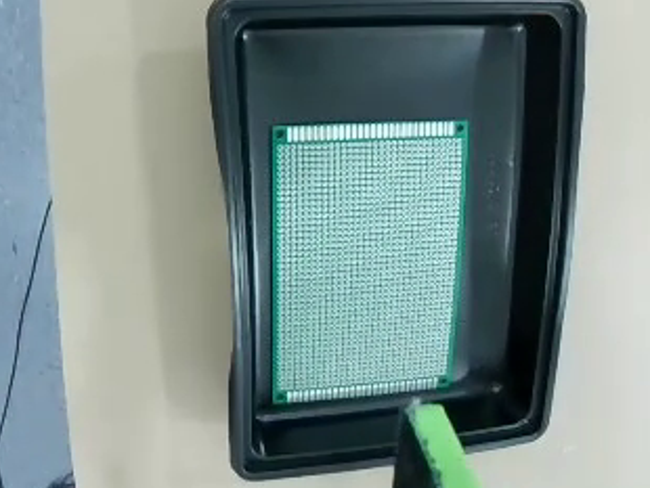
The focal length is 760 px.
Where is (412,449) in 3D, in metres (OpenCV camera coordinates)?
(0.016, 0.036, 0.132)

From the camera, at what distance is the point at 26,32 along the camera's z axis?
1.079 meters

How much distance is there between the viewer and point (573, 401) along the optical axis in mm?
363

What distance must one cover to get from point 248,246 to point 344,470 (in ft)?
0.340

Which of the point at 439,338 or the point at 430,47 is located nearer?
the point at 430,47

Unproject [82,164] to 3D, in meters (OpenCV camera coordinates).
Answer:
(-0.087, -0.029, 0.262)

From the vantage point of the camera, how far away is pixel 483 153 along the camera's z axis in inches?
11.90

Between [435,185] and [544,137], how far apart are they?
4.8cm

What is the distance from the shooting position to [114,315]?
28.2cm

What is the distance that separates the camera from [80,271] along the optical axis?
273mm

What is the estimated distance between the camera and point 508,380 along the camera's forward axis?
334mm

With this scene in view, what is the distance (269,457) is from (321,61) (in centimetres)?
15.5

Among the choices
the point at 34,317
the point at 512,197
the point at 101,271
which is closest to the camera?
the point at 101,271

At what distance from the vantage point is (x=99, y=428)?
294mm

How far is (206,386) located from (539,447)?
0.576ft

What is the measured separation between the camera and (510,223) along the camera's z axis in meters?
0.315

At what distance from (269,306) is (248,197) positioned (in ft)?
0.161

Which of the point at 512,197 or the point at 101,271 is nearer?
the point at 101,271

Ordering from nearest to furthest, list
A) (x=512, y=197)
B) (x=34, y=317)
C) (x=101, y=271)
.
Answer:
(x=101, y=271)
(x=512, y=197)
(x=34, y=317)

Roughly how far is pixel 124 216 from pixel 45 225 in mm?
986

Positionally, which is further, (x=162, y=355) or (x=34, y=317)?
(x=34, y=317)

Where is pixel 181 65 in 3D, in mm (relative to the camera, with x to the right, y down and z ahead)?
(-50, -64, 261)

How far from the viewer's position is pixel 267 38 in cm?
26.6
